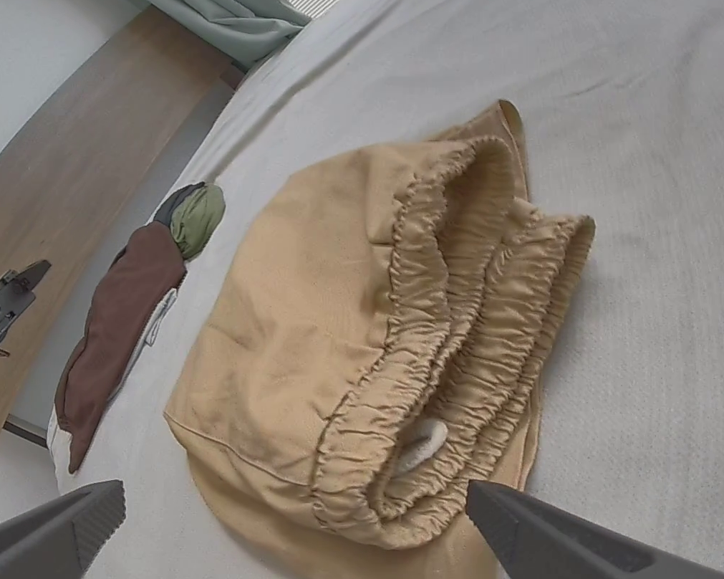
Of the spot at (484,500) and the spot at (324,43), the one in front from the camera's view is the spot at (484,500).
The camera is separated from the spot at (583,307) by 14 centimetres.
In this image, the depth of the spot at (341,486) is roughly 10 centimetres.
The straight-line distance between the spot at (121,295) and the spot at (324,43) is 65 centimetres.
